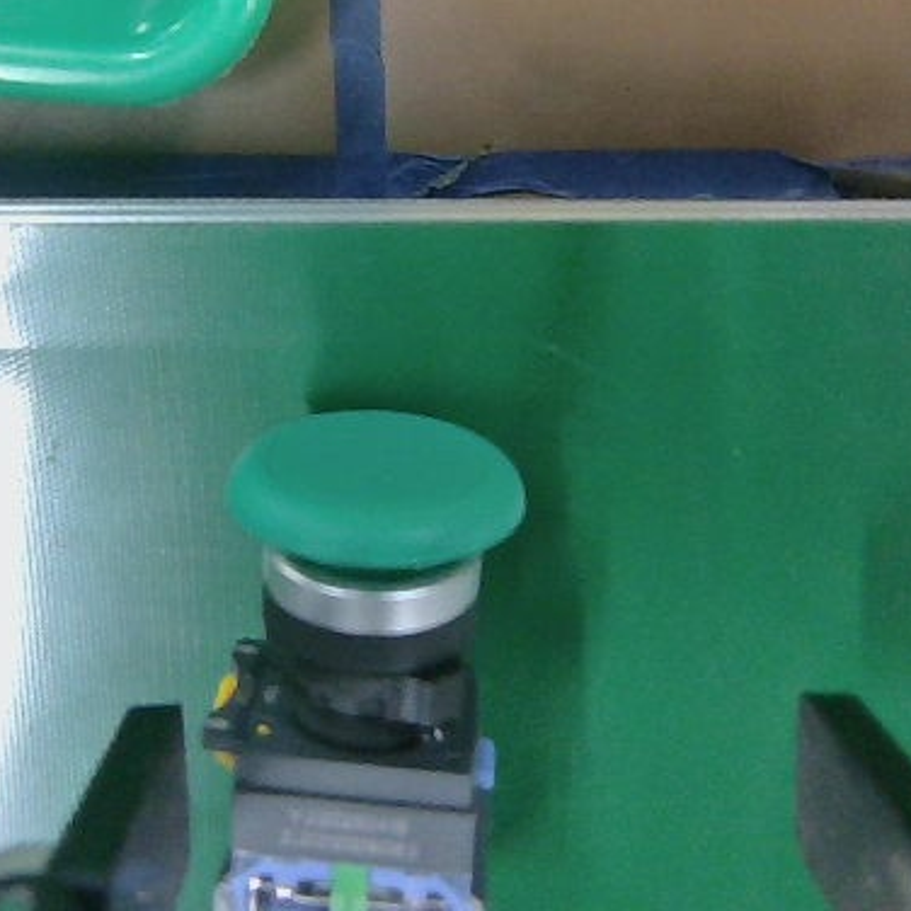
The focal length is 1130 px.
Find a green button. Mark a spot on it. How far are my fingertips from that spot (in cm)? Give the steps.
Where the fingertips would meet: at (485, 735), depth ≈ 16.0 cm
Green button: at (352, 488), depth ≈ 15.0 cm
Forward = object depth - fingertip depth = 15.0 - 16.0 = -1.0 cm
Right of the fingertips ≈ -1.8 cm
Down from the fingertips ≈ -3.7 cm
Straight-line distance = sqrt(forward^2 + right^2 + down^2) = sqrt((-1.0)^2 + (-1.8)^2 + (-3.7)^2) = 4.2 cm
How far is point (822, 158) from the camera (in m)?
0.220
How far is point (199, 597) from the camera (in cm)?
17.4
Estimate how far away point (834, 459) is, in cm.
16.3
